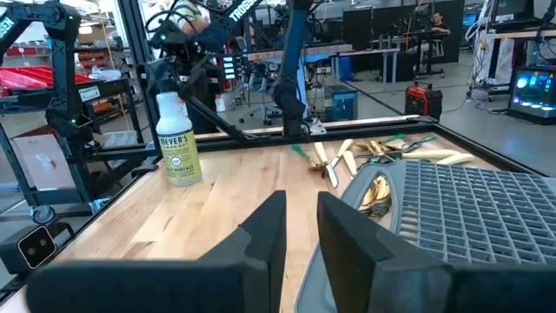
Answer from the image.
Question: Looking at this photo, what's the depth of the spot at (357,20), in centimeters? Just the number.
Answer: 465.4

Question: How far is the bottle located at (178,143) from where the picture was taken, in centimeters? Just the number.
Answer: 53.7

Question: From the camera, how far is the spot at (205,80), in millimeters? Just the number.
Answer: 598

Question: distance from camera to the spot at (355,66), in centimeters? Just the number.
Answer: 510.7

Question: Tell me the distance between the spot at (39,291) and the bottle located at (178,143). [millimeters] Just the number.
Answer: 529

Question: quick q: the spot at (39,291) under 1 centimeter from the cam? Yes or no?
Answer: no

